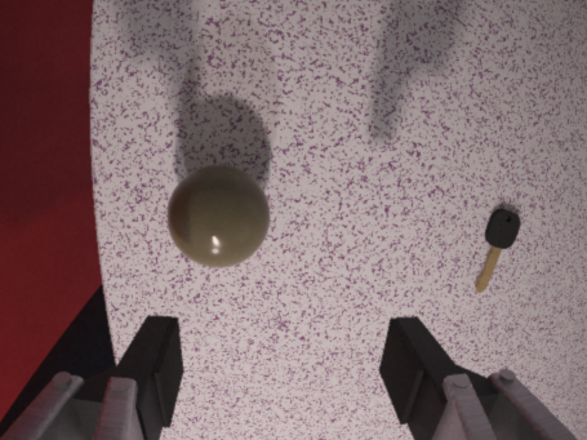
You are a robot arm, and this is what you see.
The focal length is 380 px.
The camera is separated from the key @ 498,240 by 0.19 meters.
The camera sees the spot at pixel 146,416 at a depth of 0.07 meters.
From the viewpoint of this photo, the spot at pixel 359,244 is 0.19 meters away.
